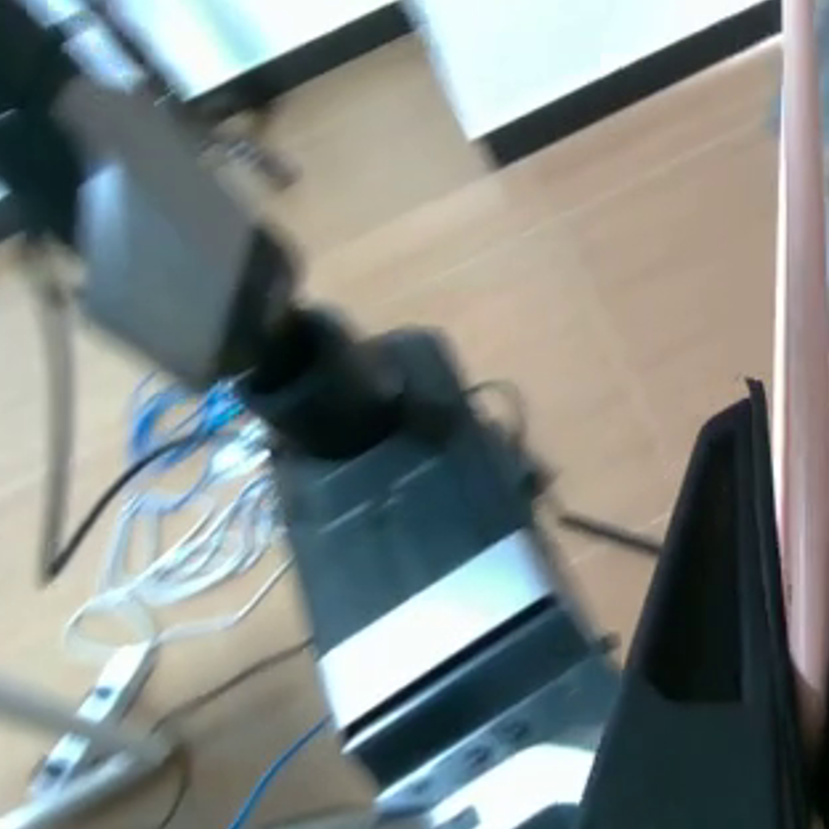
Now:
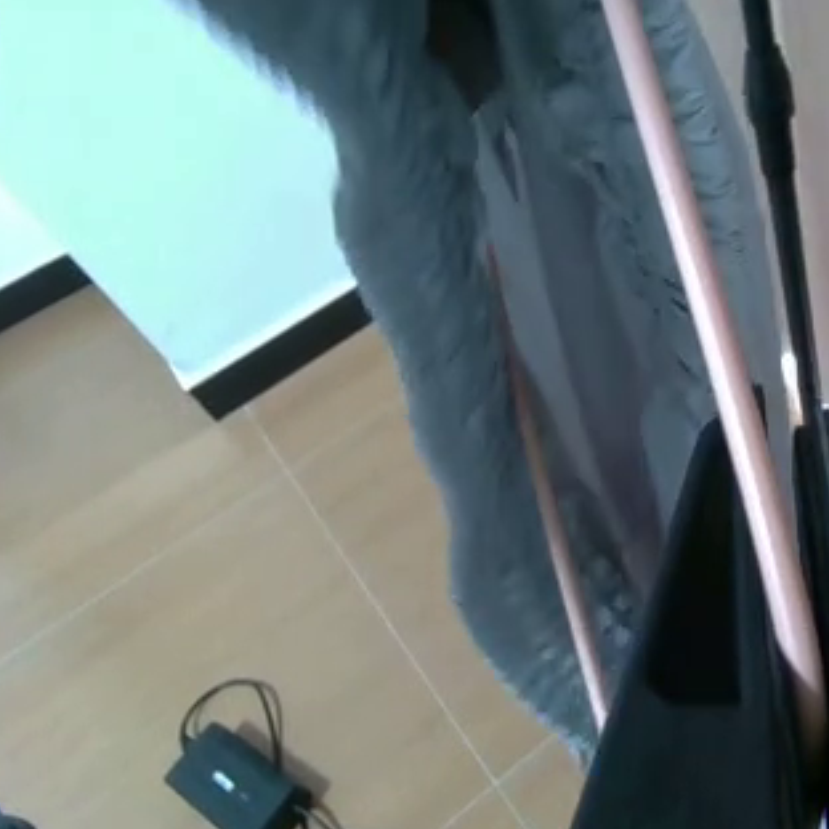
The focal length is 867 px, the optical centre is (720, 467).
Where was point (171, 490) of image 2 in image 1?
[456, 222]
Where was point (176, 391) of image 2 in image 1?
[462, 140]
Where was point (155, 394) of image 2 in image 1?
[449, 138]
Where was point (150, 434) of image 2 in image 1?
[441, 173]
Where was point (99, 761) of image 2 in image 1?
hidden
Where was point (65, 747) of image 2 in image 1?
hidden
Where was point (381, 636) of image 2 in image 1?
[614, 370]
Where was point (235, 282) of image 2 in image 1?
[534, 42]
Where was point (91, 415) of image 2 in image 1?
[397, 150]
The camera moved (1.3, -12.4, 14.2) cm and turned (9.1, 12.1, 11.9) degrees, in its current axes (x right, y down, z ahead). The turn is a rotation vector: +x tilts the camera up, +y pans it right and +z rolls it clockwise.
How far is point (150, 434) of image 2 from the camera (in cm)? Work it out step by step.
Match in image 1: (441, 173)
Lens distortion: too large to triangulate
Depth ≈ 179.7 cm
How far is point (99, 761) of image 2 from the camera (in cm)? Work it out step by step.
Match in image 1: hidden, so can't triangulate
Depth ≈ 136.3 cm
